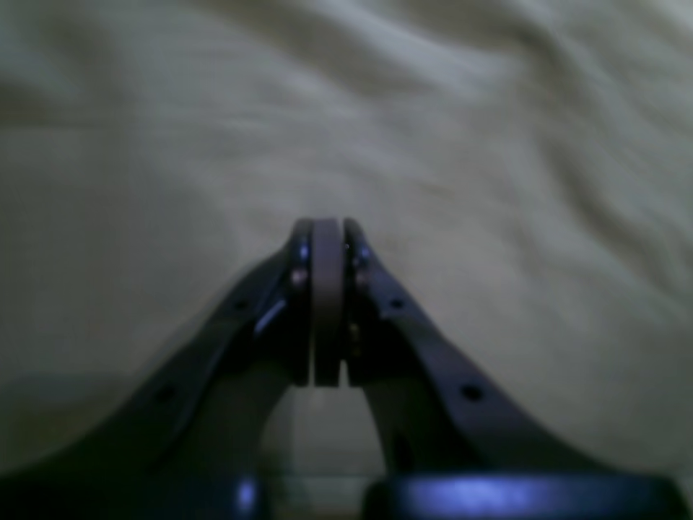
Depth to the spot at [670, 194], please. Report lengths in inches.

The distance from the camera to the spot at [670, 194] is 7.6 in.

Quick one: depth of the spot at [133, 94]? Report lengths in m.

Along the camera's viewing axis, the spot at [133, 94] is 0.136 m out.

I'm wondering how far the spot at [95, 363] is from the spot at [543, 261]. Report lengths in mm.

The Euclidean distance from the spot at [543, 261] to the spot at [95, 363] measures 178 mm.

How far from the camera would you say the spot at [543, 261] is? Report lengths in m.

The camera sees the spot at [543, 261] at a depth of 0.175 m.

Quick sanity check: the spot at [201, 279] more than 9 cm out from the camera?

Yes.

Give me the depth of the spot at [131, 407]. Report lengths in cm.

The z-distance from the camera to the spot at [131, 407] is 5.8 cm.

